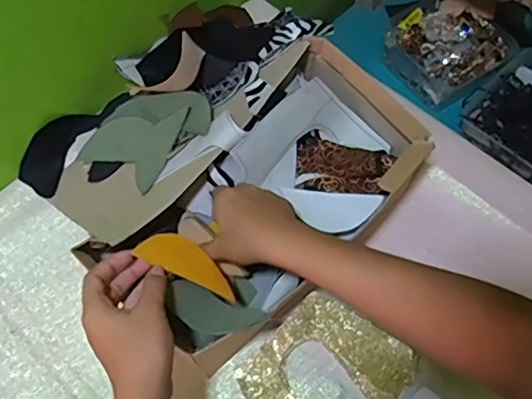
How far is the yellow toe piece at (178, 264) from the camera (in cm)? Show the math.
Edges: (133, 251), (236, 299)
Real size: about 10.2 cm
Apparent size = sqrt((236 - 133)^2 + (299 - 251)^2) = 114 px
Focal length: about 560 px
Depth = focal length * real size / apparent size = 560 * 10.2 / 114 = 50.1 cm
